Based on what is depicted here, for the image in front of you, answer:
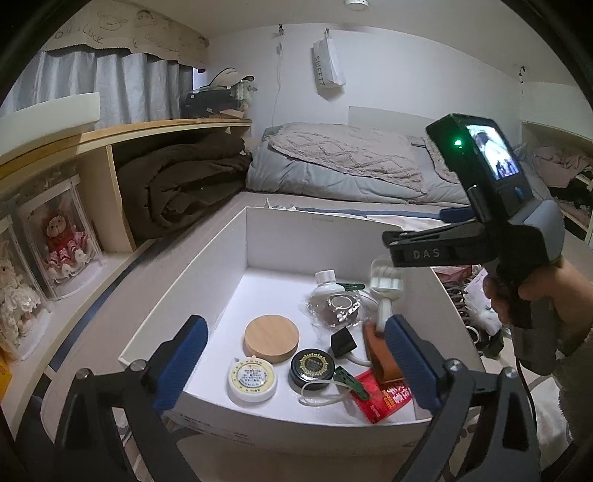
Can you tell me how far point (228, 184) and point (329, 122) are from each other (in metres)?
0.77

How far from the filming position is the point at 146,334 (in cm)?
14.0

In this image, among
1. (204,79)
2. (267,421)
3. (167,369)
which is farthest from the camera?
(204,79)

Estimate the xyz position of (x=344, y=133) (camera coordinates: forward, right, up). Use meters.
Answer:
(0.983, 0.245, 0.594)

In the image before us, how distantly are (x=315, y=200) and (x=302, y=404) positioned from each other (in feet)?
2.40

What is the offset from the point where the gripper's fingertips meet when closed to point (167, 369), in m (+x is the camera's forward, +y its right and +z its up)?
(-0.060, -0.049, -0.009)

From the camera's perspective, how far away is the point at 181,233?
1.866 ft

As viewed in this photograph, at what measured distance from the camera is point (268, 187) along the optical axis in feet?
2.88

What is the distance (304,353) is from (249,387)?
0.248ft

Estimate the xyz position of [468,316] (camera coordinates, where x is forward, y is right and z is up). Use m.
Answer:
(0.263, 0.264, -0.093)

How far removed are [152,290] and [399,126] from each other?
139.9 centimetres

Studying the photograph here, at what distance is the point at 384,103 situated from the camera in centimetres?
102.9

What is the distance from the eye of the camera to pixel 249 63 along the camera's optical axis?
97.4 centimetres

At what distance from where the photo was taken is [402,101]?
100.0cm

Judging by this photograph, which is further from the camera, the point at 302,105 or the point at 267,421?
the point at 302,105

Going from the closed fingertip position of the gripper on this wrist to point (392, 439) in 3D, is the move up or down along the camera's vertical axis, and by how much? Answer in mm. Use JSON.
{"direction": "down", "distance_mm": 92}

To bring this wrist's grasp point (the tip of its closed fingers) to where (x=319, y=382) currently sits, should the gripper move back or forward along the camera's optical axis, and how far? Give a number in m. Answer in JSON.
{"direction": "forward", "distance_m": 0.082}

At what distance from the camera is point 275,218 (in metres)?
0.37

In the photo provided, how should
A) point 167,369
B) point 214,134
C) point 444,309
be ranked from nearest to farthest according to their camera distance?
1. point 167,369
2. point 444,309
3. point 214,134

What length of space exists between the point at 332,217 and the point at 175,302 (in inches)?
10.43

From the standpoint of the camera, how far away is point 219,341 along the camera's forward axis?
0.882ft

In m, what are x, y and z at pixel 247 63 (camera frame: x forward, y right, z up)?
(0.972, -0.279, 1.130)

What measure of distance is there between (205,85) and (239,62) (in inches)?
10.05

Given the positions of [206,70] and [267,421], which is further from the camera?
[206,70]

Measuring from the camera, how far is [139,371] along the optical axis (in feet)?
0.21

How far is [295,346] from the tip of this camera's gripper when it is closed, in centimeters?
14.5

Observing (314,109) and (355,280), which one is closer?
(355,280)
